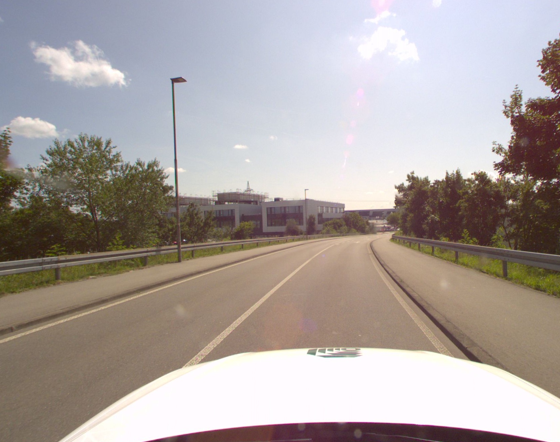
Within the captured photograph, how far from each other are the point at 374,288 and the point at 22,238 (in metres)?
15.0

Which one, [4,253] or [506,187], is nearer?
[4,253]

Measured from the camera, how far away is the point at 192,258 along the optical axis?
56.5 ft

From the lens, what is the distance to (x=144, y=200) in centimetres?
1806

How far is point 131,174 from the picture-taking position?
16.6 meters

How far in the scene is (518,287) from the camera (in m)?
6.28

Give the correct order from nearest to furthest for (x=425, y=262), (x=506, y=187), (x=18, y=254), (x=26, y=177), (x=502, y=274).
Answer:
(x=502, y=274)
(x=425, y=262)
(x=26, y=177)
(x=18, y=254)
(x=506, y=187)

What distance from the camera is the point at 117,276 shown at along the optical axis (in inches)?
440

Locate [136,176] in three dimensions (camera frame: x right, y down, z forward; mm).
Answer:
(-6578, -2091, 16834)

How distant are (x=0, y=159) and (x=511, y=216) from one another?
24782mm

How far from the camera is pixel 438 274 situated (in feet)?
29.2

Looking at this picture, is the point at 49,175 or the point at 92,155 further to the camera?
the point at 92,155

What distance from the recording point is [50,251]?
14.8m

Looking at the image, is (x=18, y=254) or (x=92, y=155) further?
(x=92, y=155)

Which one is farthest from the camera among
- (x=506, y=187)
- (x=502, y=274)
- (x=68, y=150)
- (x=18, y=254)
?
(x=506, y=187)

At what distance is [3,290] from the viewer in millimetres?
8566

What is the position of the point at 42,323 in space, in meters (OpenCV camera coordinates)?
(-3.82, 1.67, 6.05)

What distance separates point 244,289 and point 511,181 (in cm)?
2121

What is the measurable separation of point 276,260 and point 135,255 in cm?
616

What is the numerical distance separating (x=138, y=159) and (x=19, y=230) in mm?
5579

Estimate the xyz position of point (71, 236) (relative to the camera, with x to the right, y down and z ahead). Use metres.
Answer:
(-8.36, 0.67, 15.00)

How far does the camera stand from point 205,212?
26.7 metres

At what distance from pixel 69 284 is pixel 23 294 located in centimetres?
142
